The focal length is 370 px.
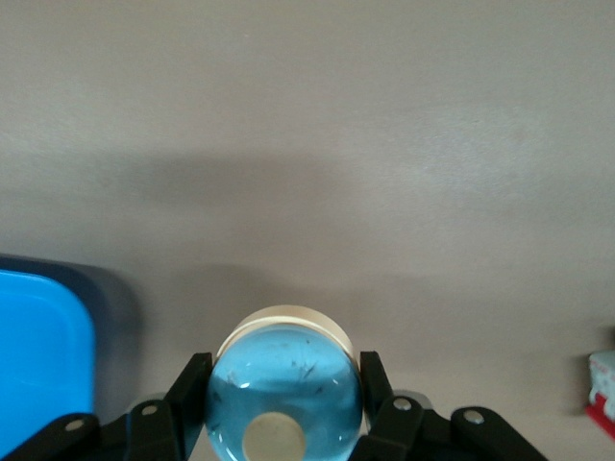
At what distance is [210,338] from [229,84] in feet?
0.536

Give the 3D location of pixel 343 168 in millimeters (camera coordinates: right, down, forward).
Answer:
(21, -39, 229)

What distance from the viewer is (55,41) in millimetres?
221

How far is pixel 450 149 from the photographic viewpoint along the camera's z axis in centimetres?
22.5

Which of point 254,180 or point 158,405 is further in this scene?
point 254,180

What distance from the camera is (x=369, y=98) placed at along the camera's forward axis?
22.2 centimetres

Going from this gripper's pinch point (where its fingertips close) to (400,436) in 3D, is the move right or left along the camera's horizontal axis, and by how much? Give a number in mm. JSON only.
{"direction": "right", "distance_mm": 34}

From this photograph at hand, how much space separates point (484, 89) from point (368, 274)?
13.1cm

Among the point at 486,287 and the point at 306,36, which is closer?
the point at 306,36

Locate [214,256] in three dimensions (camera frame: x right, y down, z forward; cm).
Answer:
(-6.1, 1.6, 23.9)

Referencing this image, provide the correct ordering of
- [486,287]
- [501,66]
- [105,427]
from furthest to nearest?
[486,287] → [501,66] → [105,427]

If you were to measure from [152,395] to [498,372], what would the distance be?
23.3 centimetres

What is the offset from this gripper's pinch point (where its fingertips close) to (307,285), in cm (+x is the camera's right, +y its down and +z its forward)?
(1.0, -2.5, 7.7)

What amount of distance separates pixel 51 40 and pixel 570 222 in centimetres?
33.6

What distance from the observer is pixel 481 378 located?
24.8 cm

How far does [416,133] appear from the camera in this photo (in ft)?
0.735

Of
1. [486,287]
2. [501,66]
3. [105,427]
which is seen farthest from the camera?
[486,287]

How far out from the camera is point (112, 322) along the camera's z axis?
0.814ft

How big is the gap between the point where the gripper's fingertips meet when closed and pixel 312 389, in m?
0.046

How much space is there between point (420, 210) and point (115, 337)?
0.716 ft

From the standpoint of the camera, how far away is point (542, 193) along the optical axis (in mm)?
228

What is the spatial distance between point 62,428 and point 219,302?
0.472ft

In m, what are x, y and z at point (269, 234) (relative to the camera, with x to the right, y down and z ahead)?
(-0.025, 0.002, 0.236)

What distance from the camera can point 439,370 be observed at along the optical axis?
24.8 centimetres

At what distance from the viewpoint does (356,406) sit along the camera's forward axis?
12.7 cm

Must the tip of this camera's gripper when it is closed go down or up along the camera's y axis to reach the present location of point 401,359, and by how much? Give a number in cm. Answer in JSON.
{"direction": "down", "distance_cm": 2.5}

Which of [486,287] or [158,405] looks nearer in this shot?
[158,405]
